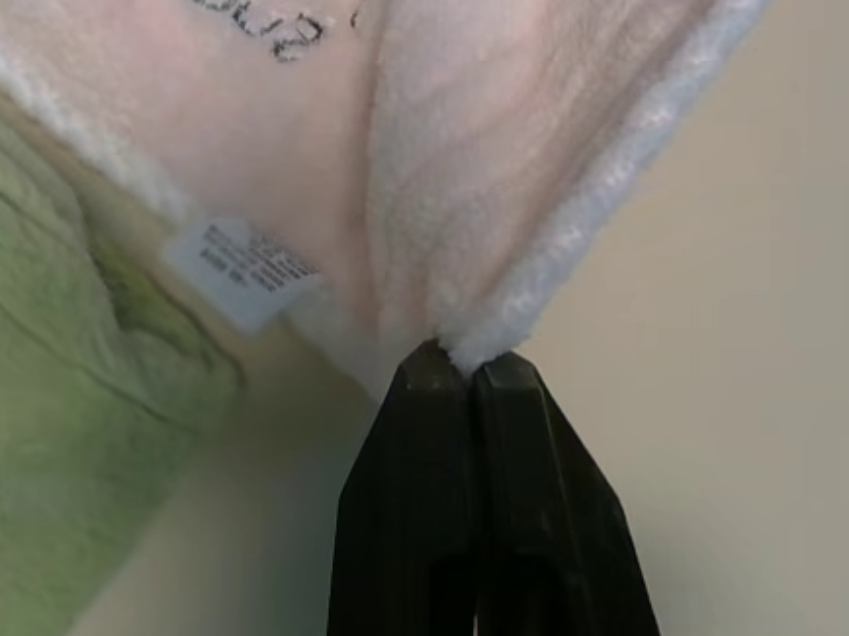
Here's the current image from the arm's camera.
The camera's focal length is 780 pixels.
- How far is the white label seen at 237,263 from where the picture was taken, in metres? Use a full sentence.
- The z-distance from the camera to the white label seen at 237,263 is 0.168 metres.
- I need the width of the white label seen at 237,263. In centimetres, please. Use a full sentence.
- The true width of the white label seen at 237,263 is 1.9 centimetres.
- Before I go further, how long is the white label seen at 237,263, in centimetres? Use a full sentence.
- The overall length of the white label seen at 237,263 works out to 2.7 centimetres.
